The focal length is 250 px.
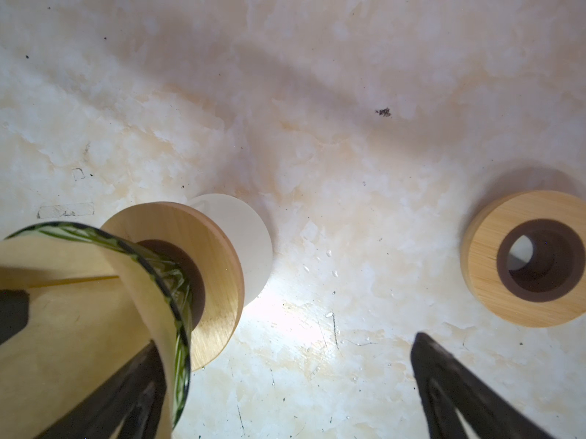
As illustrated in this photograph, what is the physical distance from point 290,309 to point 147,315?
0.577ft

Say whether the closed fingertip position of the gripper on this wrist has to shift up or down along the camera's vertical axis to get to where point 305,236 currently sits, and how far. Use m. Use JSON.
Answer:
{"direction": "up", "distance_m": 0.031}

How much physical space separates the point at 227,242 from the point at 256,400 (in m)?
0.201

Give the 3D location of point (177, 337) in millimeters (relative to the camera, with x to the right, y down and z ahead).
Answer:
(-40, 39, 87)

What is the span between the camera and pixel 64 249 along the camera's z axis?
0.095 metres

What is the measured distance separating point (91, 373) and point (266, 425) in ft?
0.703

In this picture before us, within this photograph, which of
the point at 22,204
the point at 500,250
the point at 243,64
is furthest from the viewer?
the point at 22,204

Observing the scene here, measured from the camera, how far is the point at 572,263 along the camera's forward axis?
0.620 feet

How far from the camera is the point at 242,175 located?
23.2 centimetres

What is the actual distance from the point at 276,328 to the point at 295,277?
54 millimetres

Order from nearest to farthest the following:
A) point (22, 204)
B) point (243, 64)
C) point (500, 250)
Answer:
point (500, 250)
point (243, 64)
point (22, 204)

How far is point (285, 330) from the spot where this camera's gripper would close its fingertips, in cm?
16.3

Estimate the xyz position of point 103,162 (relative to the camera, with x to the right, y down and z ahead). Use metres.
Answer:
(-0.192, -0.055, 0.244)

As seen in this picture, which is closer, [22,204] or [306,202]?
[306,202]

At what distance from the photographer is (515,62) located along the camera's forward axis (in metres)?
0.197

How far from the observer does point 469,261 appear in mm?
197

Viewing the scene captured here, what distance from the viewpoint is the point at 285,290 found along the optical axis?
24.3cm

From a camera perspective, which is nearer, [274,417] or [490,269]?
[490,269]

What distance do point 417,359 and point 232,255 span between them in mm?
101

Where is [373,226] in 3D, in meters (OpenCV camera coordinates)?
(0.073, 0.005, 0.226)

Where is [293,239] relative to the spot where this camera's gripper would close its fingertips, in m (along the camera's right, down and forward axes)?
(0.002, -0.029, 0.139)

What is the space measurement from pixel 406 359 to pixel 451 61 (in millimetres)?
250

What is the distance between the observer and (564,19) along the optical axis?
0.621ft

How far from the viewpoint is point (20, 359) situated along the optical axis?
0.102m

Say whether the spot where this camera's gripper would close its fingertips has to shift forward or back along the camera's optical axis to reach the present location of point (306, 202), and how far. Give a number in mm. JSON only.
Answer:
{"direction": "forward", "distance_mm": 133}

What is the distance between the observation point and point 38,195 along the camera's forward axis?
10.13 inches

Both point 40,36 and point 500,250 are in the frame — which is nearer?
point 500,250
